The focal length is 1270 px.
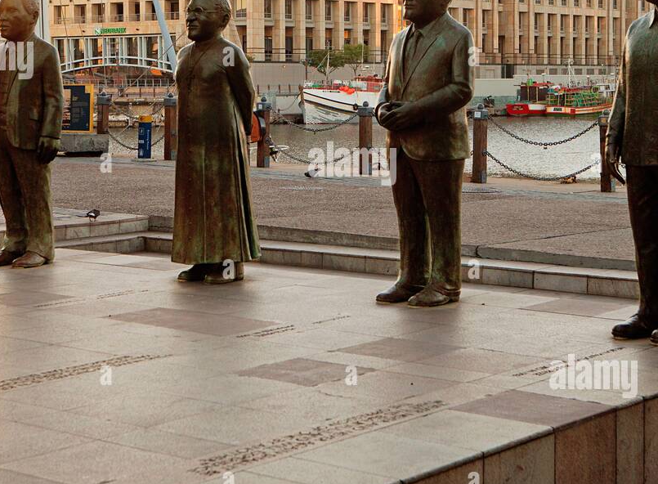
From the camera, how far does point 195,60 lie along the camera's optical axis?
27.8 ft

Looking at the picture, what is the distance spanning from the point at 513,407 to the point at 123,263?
5.41 meters

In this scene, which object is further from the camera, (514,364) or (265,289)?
(265,289)

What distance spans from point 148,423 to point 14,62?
5.11 metres

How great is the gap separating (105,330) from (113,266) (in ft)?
9.31

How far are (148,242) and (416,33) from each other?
4.92 meters

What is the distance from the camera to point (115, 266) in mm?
9714

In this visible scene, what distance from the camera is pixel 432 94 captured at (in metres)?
7.27

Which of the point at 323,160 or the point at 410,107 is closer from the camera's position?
the point at 410,107

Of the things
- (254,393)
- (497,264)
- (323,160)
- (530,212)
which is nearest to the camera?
(254,393)

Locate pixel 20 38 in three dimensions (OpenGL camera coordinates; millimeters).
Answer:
(-2277, 1497, -9345)

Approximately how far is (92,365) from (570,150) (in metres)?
44.6

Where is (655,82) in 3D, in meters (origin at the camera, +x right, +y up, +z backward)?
(1.60, 0.78, -6.15)

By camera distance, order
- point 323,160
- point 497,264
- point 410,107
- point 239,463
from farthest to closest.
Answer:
point 323,160 > point 497,264 > point 410,107 > point 239,463

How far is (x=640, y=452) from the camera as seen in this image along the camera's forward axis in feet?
16.9

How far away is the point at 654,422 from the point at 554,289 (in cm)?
394

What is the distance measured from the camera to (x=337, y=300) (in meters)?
7.98

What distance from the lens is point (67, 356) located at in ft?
20.4

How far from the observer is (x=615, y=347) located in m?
6.34

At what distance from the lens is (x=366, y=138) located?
20.2 m

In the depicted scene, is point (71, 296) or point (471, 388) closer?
point (471, 388)

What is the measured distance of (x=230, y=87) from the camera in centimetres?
853

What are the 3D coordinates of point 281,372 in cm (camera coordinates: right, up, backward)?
(-22, -59, -581)
